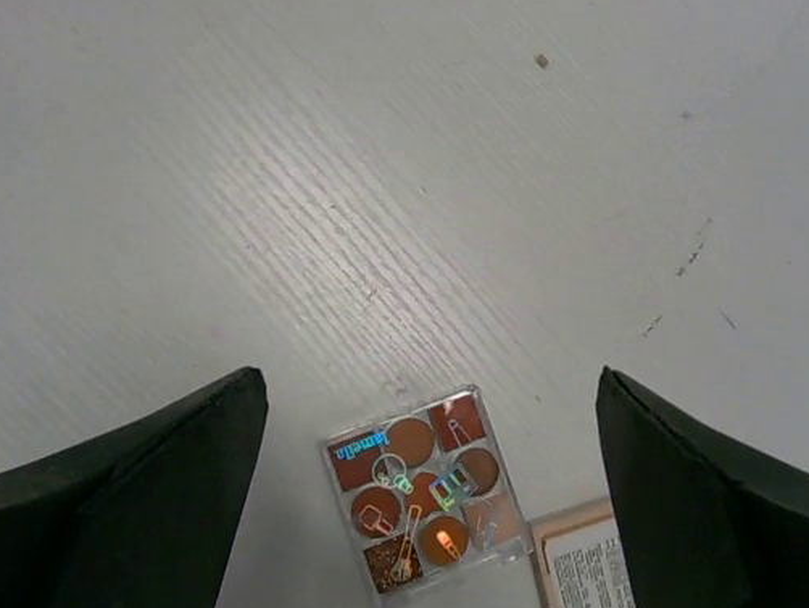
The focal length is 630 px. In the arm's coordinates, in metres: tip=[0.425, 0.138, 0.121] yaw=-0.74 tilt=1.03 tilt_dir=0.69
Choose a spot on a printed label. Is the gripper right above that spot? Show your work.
Printed label: pixel (587, 555)
Where the gripper would land: (381, 388)
Offset right in the picture ~ 0.084 m
Offset up in the picture ~ -0.067 m
Picture right, in the arm's axes = (cos(yaw), sin(yaw)) = (cos(-0.74), sin(-0.74)) = (0.738, -0.674)
Picture up, in the arm's axes = (-sin(yaw), cos(yaw)) = (0.674, 0.738)
Move = offset right * picture right + offset up * picture up = 0.084 * (0.738, -0.674) + (-0.067) * (0.674, 0.738) = (0.017, -0.106) m
Target = tip + move = (0.425, 0.138) + (0.017, -0.106) = (0.442, 0.032) m
Length of the move = sqrt(0.017**2 + (-0.106)**2) = 0.107 m
Lined up (within 0.02 m)? 0.107 >= 0.02, so no
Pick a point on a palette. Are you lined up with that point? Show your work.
Palette: pixel (418, 474)
Where the gripper would land: (381, 388)
Offset right in the picture ~ 0.015 m
Offset up in the picture ~ -0.034 m
Picture right, in the arm's axes = (cos(yaw), sin(yaw)) = (cos(-0.74), sin(-0.74)) = (0.738, -0.674)
Picture up, in the arm's axes = (-sin(yaw), cos(yaw)) = (0.674, 0.738)
Move = offset right * picture right + offset up * picture up = 0.015 * (0.738, -0.674) + (-0.034) * (0.674, 0.738) = (-0.012, -0.035) m
Target = tip + move = (0.425, 0.138) + (-0.012, -0.035) = (0.413, 0.103) m
Length of the move = sqrt((-0.012)**2 + (-0.035)**2) = 0.037 m
Lined up (within 0.02 m)? 0.037 >= 0.02, so no
